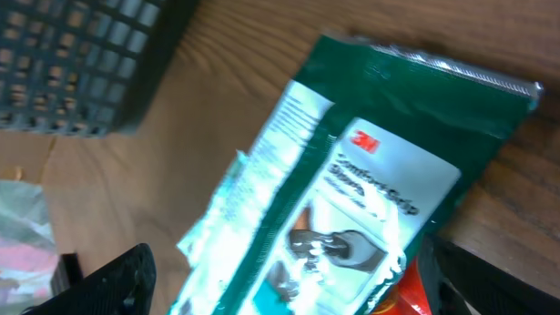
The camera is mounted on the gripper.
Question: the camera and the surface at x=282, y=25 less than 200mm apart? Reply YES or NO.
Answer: NO.

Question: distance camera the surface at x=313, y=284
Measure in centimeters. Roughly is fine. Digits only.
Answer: 16

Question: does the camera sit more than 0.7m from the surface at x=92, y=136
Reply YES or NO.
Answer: NO.

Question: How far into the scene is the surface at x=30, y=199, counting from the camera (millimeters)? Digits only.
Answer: 774

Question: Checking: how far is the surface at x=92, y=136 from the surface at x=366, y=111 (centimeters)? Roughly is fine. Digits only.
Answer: 40

